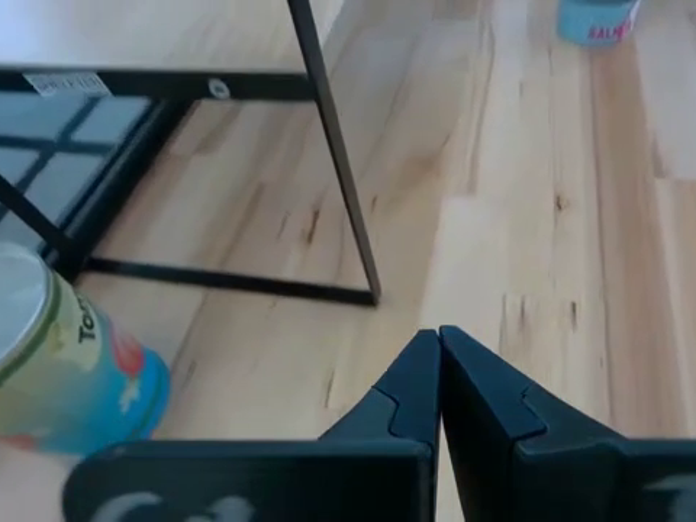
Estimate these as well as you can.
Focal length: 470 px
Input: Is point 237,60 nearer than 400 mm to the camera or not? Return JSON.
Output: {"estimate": true}
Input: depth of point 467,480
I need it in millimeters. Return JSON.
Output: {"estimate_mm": 78}
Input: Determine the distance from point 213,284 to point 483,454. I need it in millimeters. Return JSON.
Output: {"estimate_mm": 247}
